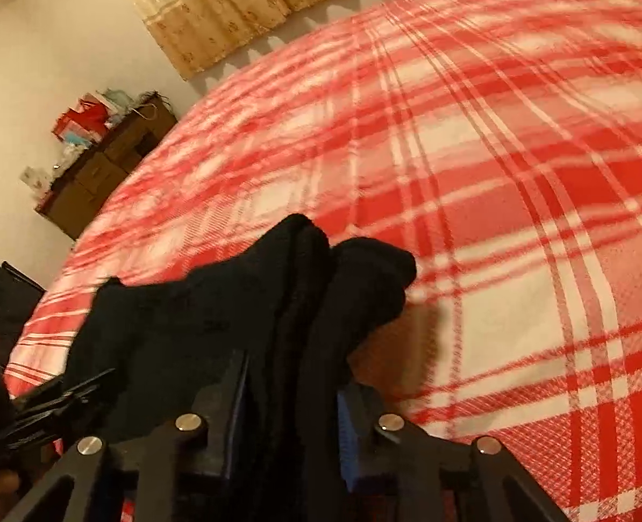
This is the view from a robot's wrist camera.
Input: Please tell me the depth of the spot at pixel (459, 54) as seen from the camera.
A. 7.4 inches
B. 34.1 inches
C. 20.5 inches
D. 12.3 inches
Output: D
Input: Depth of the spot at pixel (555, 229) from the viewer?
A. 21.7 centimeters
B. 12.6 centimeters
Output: B
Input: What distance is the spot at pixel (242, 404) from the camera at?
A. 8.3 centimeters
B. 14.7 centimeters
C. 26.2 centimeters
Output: A
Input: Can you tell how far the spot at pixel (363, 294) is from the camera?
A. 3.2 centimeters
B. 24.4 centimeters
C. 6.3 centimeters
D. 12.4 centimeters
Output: D
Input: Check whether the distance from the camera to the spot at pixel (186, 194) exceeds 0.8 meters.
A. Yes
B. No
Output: B
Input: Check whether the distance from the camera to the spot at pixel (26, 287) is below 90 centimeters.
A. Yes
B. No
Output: B
